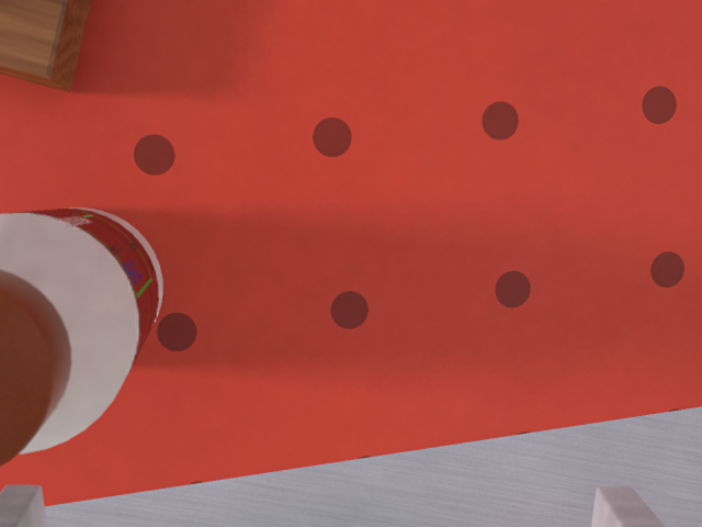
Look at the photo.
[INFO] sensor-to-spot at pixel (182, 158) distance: 19.7 centimeters
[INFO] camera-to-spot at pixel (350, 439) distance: 21.4 centimeters
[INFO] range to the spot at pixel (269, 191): 20.2 centimeters
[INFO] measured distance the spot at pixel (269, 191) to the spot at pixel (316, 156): 1.7 centimeters
